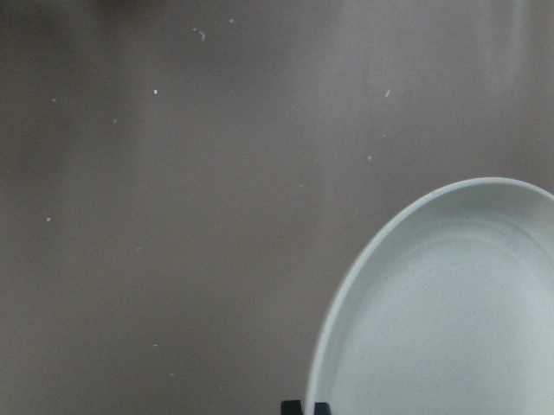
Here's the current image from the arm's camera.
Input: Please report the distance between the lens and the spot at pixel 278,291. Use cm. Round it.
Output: 32
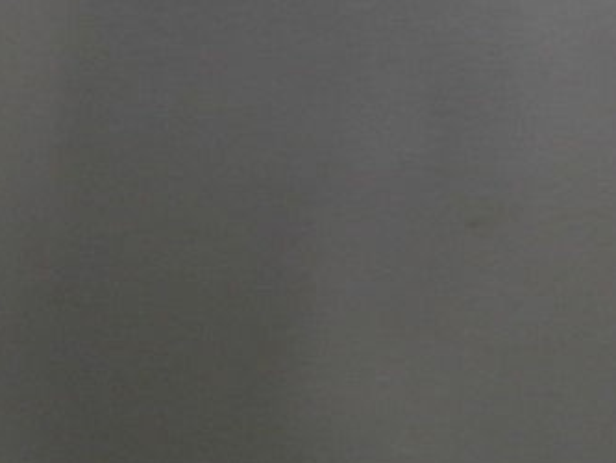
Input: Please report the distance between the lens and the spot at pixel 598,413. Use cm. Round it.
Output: 33
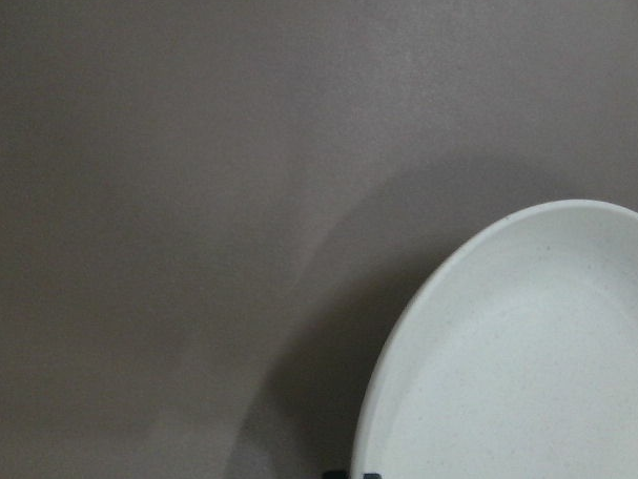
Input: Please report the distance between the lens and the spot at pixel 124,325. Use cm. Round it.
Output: 16
